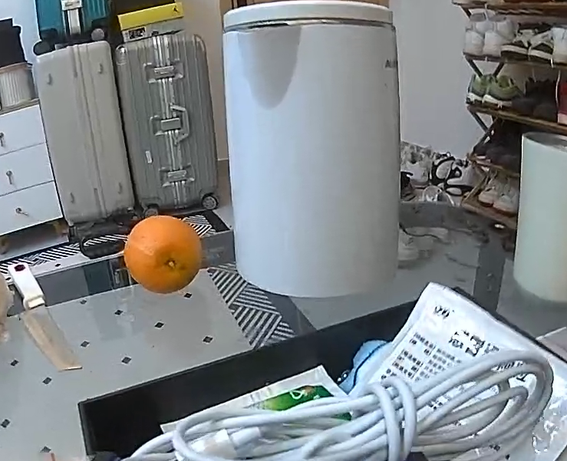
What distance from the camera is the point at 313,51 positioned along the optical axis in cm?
30.3

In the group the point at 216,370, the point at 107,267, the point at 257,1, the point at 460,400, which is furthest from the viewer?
the point at 257,1

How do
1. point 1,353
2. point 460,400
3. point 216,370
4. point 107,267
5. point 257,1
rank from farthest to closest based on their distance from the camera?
1. point 257,1
2. point 107,267
3. point 1,353
4. point 216,370
5. point 460,400

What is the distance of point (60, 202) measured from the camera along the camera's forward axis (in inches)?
68.06

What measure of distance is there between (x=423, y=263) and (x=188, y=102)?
153.2cm

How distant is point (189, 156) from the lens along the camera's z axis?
1.84 meters

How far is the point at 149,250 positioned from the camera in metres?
0.35

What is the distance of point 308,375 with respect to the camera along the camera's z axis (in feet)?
0.59

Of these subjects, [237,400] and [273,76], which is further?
[273,76]

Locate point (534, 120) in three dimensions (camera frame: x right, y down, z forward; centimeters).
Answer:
(87.6, -43.3, 148.0)

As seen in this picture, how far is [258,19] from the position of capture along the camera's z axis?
1.005 ft

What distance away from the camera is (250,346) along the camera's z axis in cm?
30.9

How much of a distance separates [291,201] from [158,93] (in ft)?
5.04

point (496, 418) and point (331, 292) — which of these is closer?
point (496, 418)

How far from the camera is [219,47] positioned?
220.3 cm

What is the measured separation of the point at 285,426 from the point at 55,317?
30.7 cm

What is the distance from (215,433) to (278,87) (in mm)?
257

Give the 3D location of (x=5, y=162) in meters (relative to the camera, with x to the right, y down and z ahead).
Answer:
(-1.045, -0.314, 1.580)

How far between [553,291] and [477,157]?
5.375 ft

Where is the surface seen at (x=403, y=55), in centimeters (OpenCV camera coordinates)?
(65.6, -99.2, 243.7)

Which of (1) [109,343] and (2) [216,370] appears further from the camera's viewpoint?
(1) [109,343]

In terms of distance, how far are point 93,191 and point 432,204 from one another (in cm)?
150.2

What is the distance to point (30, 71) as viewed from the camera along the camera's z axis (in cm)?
159.7
